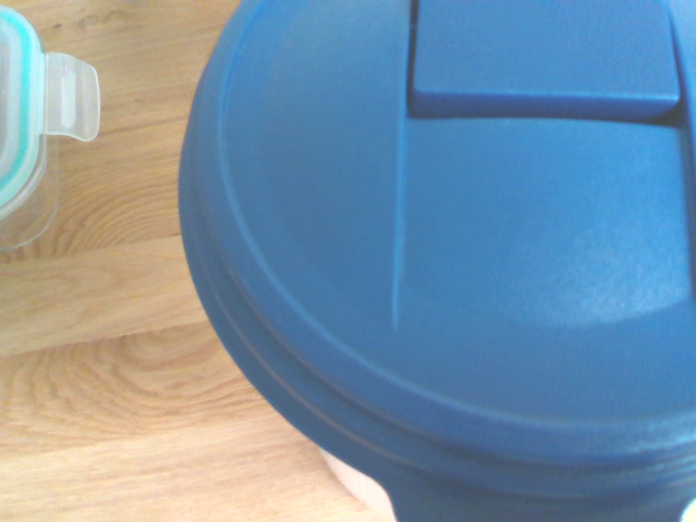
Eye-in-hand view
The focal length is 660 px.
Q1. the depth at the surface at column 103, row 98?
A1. Close to 37.0 cm.

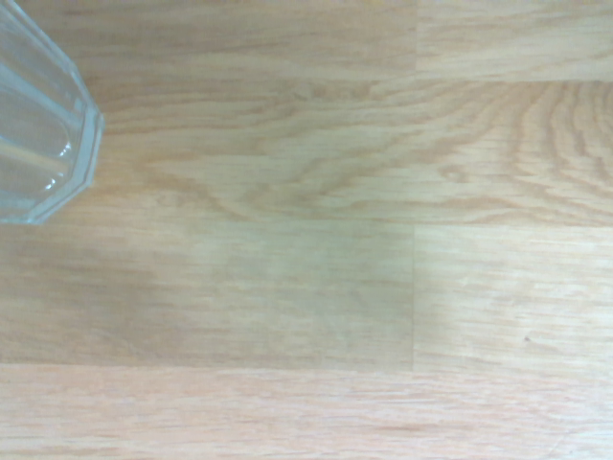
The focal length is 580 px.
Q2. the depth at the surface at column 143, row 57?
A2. Close to 20.7 cm.

